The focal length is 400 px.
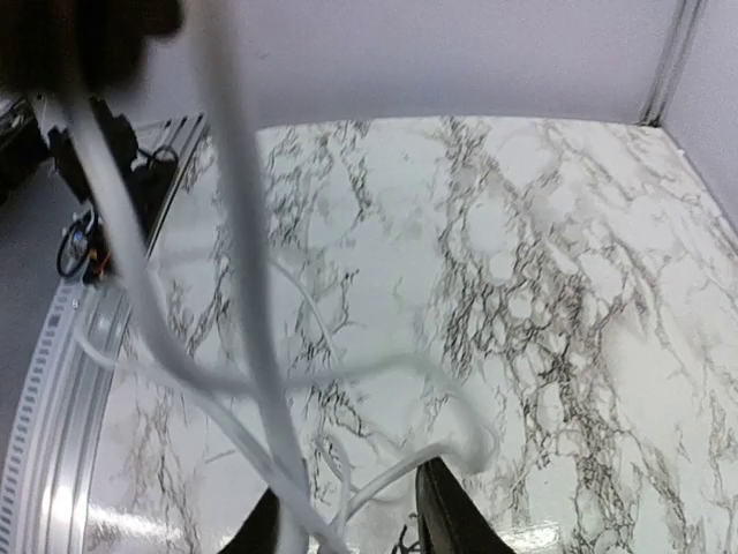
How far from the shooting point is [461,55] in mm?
482

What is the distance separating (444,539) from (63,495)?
0.35 metres

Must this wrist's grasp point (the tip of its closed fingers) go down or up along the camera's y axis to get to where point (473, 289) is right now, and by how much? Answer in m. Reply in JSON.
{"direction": "up", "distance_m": 0.039}

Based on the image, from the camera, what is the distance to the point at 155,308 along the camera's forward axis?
0.35 meters

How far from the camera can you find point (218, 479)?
254 millimetres

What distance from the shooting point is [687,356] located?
0.892 feet

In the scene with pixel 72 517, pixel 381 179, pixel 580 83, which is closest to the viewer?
pixel 72 517

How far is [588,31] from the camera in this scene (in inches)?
16.88

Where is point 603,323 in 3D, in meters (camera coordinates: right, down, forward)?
(0.214, 0.044, 0.302)

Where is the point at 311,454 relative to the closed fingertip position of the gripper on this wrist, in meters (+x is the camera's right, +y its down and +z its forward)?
(-0.035, 0.077, 0.170)

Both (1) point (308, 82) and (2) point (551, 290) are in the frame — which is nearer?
(2) point (551, 290)

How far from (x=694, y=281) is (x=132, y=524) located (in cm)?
56.6

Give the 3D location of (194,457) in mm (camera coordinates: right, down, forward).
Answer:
(-126, 140, 264)

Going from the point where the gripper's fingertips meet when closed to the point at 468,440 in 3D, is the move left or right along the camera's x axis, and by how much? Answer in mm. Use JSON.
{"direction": "right", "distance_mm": 77}

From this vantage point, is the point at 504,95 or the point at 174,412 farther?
the point at 504,95

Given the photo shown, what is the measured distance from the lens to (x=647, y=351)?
0.28 m

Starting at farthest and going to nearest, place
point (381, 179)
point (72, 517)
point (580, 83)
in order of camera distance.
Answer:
point (580, 83)
point (381, 179)
point (72, 517)

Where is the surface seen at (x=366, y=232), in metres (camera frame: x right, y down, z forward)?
(0.006, -0.040, 0.382)

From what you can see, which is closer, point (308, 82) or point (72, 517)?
point (72, 517)

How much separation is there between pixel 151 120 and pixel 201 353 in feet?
1.48

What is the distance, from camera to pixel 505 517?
0.23 meters

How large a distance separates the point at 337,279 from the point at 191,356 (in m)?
0.14

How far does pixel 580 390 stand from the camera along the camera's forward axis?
0.890ft

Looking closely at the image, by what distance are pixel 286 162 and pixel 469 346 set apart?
0.30m

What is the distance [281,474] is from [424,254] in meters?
0.22

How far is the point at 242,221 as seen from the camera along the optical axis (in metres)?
0.41

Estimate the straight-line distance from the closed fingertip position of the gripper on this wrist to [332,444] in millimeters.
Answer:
189
